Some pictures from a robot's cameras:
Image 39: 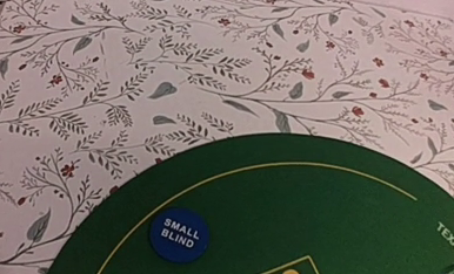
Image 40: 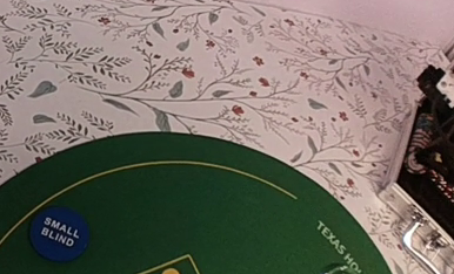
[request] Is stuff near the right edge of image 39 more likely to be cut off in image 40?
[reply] no
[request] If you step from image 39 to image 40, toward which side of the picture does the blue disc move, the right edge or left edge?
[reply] left edge
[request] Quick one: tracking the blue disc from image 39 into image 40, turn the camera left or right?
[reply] left
